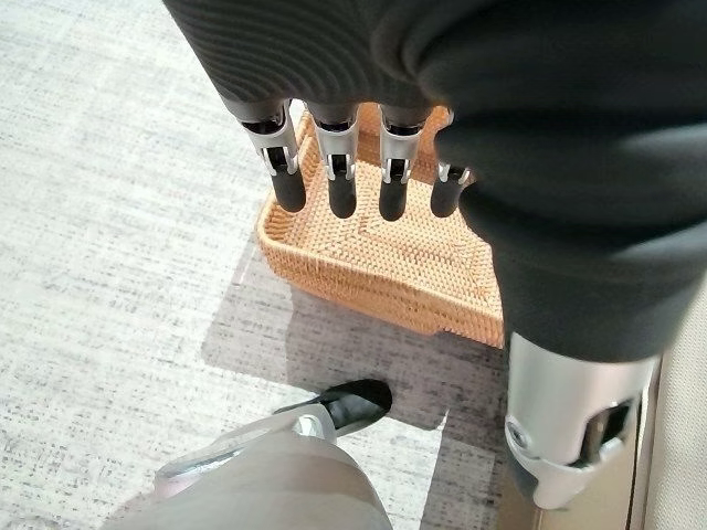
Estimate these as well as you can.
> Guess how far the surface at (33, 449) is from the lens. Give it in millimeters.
roughly 458 millimetres
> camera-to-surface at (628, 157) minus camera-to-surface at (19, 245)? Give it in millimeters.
roughly -488 millimetres
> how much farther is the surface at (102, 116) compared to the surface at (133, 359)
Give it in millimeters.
roughly 104 millimetres
